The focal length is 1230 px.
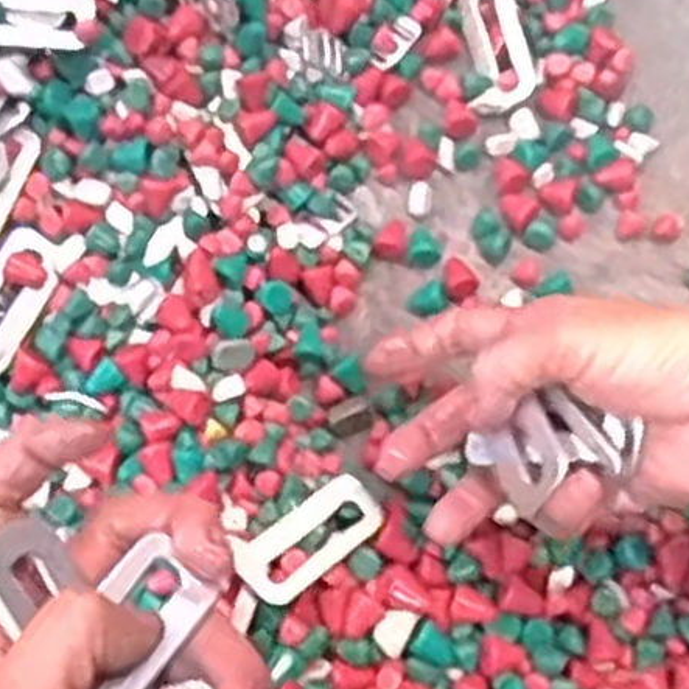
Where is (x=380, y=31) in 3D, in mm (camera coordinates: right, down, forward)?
(16, -137, 531)

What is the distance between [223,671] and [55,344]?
219 millimetres

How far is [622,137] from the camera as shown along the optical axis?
0.540 m

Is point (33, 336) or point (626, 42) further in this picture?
point (626, 42)

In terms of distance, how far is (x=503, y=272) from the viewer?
0.524m

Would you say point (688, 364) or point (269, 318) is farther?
point (269, 318)

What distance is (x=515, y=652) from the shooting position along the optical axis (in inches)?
18.30

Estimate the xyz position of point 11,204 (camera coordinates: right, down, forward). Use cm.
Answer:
(-13.1, -5.5, 47.7)

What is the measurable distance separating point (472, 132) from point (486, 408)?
6.48 inches

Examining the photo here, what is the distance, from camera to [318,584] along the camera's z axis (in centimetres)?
46.7

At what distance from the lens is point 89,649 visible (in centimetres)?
28.7

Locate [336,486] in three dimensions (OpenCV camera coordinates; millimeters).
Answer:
(-3, 55, 482)

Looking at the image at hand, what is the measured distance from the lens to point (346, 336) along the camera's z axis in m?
0.521

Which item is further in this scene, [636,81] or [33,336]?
[636,81]

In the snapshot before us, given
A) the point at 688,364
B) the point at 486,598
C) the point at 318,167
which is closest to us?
the point at 688,364

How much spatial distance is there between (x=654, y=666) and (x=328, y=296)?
7.67 inches

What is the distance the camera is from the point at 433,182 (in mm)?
533

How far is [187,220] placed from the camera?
495 mm

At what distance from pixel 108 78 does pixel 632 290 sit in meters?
0.237

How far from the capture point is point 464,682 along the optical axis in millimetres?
461

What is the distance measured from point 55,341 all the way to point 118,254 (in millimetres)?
44

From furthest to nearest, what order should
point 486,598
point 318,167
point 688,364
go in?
1. point 318,167
2. point 486,598
3. point 688,364

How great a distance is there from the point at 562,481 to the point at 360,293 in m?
0.149
